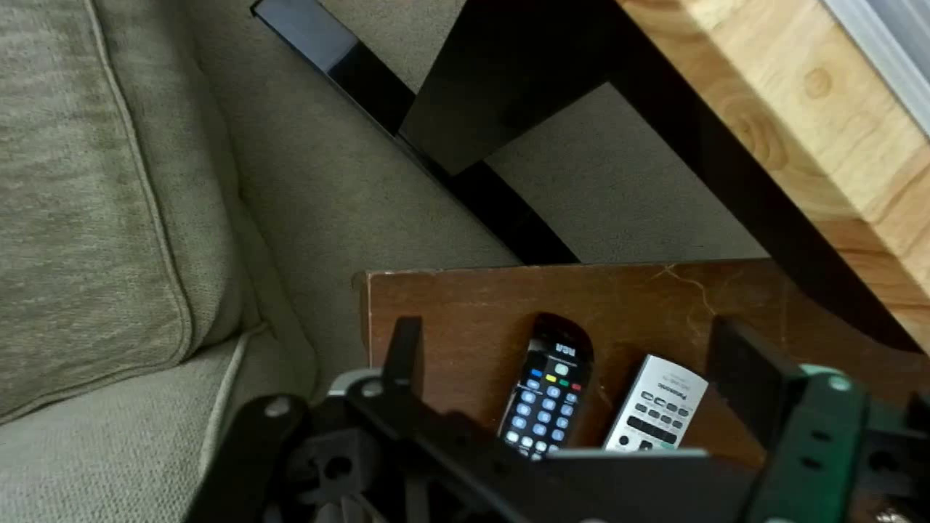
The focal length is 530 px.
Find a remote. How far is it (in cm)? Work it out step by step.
Position in the image: (543, 402)
Endpoints: (519, 379), (579, 399)
Apparent span = sqrt((579 - 519)^2 + (399 - 379)^2) = 63 px
Actual span ≈ 4.3 cm
Depth = focal length * actual span / apparent span = 530 * 4.3 / 63 = 36.2 cm
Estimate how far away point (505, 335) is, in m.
0.36
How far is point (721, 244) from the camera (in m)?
1.05
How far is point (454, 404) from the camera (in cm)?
35.8
